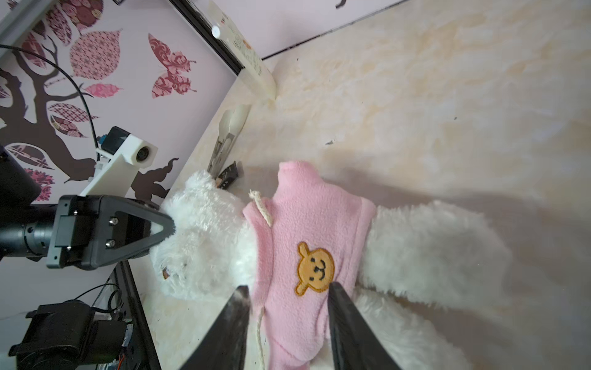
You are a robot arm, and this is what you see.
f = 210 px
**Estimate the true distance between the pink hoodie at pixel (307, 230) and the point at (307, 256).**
Estimated: 0.7 inches.

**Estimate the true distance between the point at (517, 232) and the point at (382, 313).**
Estimated: 4.9 inches.

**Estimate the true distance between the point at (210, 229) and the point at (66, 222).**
Estimated: 5.3 inches.

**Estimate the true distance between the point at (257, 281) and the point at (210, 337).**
Estimated: 4.1 inches.

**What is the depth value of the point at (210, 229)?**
Around 8.1 inches.

